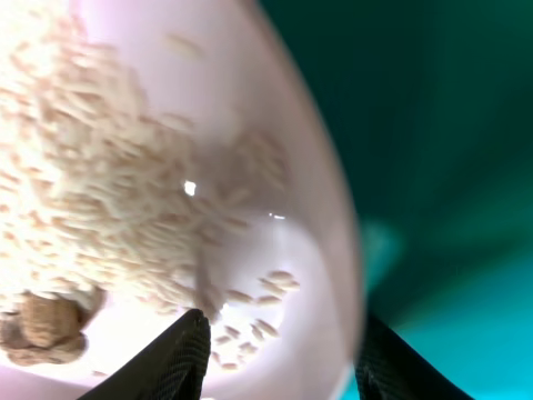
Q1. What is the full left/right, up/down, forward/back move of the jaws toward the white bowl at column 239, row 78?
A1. 1 centimeter to the left, then 6 centimeters up, then 0 centimeters back.

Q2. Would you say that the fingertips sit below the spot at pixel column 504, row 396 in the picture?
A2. No.

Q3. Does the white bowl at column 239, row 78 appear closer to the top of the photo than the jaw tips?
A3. Yes.

